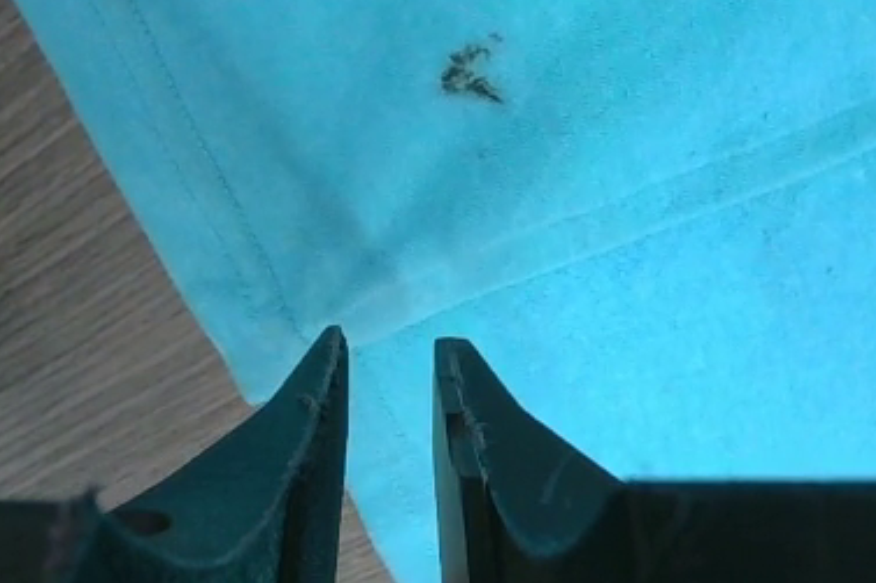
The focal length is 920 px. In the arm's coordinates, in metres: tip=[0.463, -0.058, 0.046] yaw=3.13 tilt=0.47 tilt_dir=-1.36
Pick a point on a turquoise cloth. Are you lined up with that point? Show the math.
Turquoise cloth: pixel (675, 42)
Going straight down, the gripper lands at: (413, 276)
Offset right in the picture ≈ 0.043 m
Offset up in the picture ≈ 0.046 m
Picture right, in the arm's axes = (cos(yaw), sin(yaw)) = (cos(3.13), sin(3.13)) = (-1.000, 0.012)
Picture up, in the arm's axes = (-sin(yaw), cos(yaw)) = (-0.012, -1.000)
Move = offset right * picture right + offset up * picture up = 0.043 * (-1.000, 0.012) + 0.046 * (-0.012, -1.000) = (-0.044, -0.045) m
Target = tip + move = (0.463, -0.058) + (-0.044, -0.045) = (0.419, -0.103) m
Distance to move = sqrt((-0.044)^2 + (-0.045)^2) = 0.063 m
Lined up (within 0.02 m)? 0.063 >= 0.02, so no
